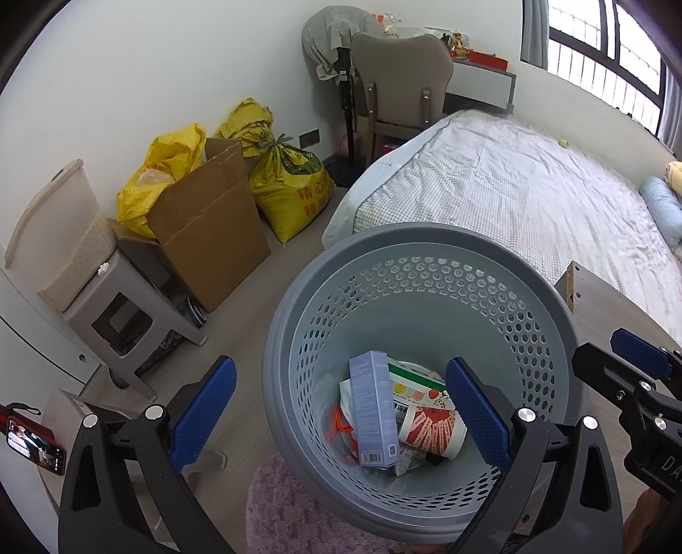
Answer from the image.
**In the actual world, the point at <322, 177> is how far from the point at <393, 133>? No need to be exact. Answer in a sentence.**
The distance separating the point at <322, 177> and the point at <393, 133> is roughly 42 centimeters.

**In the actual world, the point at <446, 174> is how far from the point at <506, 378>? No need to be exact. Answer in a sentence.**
The distance separating the point at <446, 174> and the point at <506, 378> is roughly 46 centimeters.

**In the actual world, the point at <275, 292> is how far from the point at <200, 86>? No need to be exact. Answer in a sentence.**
The distance separating the point at <275, 292> and the point at <200, 86> is roughly 93 centimeters.

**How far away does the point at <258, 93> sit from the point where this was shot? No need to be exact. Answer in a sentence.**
From where the picture was taken, the point at <258, 93> is about 93 centimeters away.

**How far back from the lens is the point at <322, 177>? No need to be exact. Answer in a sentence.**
From the lens, the point at <322, 177> is about 115 centimeters away.

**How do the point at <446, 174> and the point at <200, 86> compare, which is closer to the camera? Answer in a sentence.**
Looking at the point at <446, 174> and the point at <200, 86>, the camera sits closer to the point at <446, 174>.

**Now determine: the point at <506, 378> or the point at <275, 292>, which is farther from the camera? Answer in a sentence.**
Measured from the camera, the farther of the point at <506, 378> and the point at <275, 292> is the point at <275, 292>.

